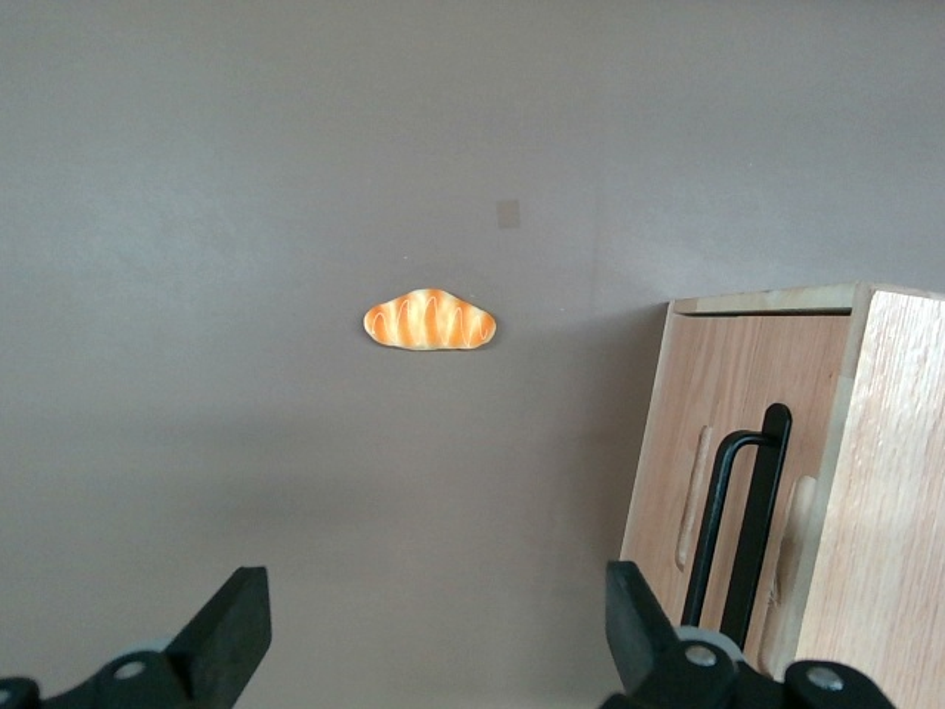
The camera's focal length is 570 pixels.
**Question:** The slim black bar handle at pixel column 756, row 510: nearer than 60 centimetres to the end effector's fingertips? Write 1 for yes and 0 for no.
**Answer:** 1

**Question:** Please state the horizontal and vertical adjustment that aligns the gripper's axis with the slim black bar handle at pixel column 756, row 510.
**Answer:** right by 19.1 centimetres, then down by 7.4 centimetres

